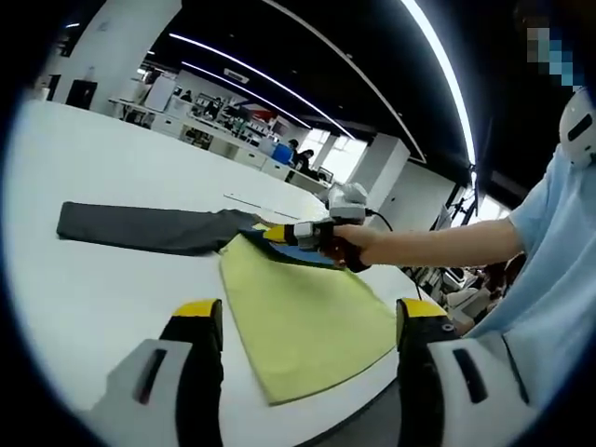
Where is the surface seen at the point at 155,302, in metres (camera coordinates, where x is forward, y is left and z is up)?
(0.150, 0.165, -0.090)

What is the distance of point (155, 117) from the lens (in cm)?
138.0

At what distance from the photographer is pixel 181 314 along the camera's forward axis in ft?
0.26

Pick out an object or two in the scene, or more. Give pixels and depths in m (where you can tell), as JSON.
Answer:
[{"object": "yellow-green template", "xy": [306, 320], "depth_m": 0.263}, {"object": "grey sleeve", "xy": [141, 226], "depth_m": 0.225}, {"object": "white table", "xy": [111, 158]}, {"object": "worktop", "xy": [102, 288]}]

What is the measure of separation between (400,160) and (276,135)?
133.45 inches

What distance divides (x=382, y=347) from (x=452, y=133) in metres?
3.79

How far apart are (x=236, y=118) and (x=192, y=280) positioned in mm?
5787

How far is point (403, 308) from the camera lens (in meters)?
0.09

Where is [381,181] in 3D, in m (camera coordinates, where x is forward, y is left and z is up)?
(4.239, -1.695, 0.868)

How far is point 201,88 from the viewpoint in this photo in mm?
4471

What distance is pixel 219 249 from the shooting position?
0.31m

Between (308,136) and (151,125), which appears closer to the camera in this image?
(151,125)

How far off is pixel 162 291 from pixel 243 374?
0.13 m

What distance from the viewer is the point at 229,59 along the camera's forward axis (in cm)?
342.8

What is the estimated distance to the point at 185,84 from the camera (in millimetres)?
4098

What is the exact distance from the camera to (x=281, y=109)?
531.7 cm

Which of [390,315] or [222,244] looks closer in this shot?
[222,244]

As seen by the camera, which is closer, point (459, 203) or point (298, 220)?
point (298, 220)
